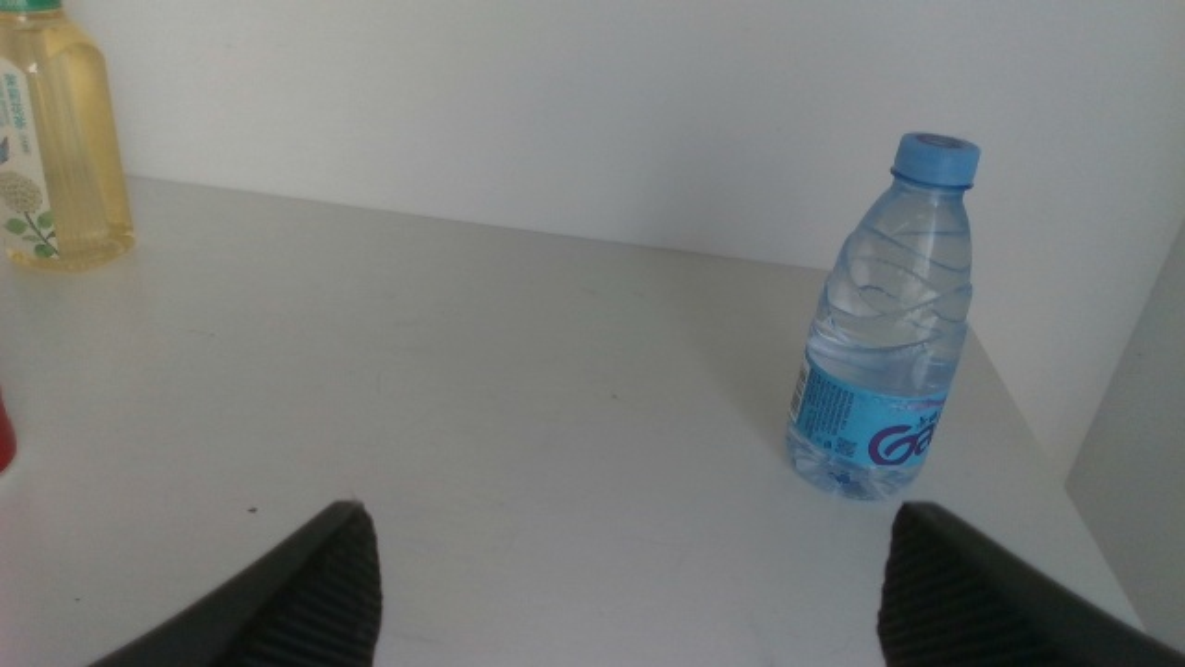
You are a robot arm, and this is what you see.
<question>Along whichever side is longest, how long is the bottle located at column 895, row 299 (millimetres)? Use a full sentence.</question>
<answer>Tip to tip, the bottle located at column 895, row 299 measures about 162 mm.</answer>
